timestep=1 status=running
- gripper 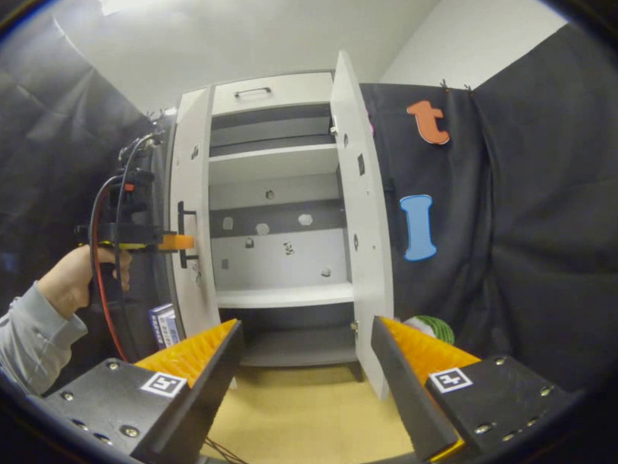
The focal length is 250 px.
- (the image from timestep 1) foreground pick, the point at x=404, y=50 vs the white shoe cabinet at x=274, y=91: the white shoe cabinet at x=274, y=91
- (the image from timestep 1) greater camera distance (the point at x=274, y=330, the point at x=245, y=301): the point at x=274, y=330
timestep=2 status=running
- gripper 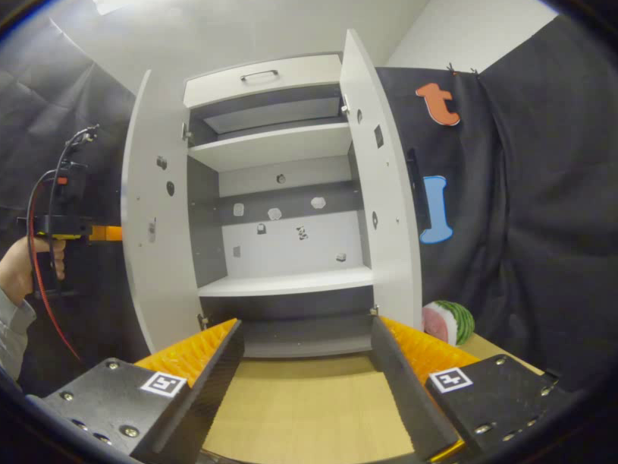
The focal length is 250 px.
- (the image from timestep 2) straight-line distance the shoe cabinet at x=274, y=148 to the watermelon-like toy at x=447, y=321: 81.1 cm
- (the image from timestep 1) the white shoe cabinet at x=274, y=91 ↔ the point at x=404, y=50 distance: 161.5 cm
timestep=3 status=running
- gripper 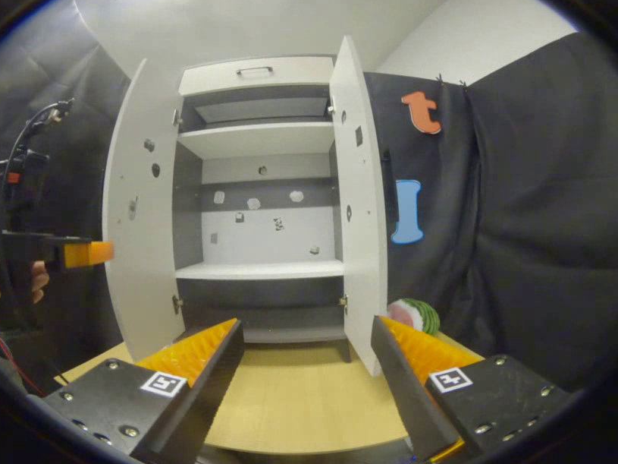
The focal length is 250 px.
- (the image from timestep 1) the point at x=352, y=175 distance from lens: 45.1 cm
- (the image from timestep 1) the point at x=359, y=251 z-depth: 46.1 cm
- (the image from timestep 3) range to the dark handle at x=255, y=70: 54.1 cm
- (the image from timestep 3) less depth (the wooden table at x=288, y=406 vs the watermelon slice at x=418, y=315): the wooden table
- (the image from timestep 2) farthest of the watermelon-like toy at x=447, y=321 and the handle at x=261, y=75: the watermelon-like toy
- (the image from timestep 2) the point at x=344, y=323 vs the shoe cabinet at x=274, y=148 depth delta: 12.2 cm
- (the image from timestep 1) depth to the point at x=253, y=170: 69.6 cm
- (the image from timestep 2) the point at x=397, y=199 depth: 32.0 cm
